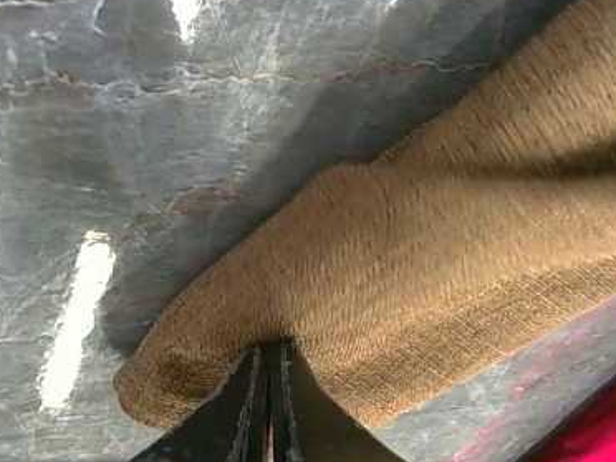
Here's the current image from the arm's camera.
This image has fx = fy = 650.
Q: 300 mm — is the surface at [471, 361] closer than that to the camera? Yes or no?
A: Yes
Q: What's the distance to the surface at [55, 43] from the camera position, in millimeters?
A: ~94 mm
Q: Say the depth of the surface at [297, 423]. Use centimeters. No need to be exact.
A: ~9 cm
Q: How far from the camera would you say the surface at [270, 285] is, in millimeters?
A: ~132 mm
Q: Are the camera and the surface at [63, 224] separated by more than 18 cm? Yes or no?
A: No
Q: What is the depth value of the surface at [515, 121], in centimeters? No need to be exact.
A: ~13 cm
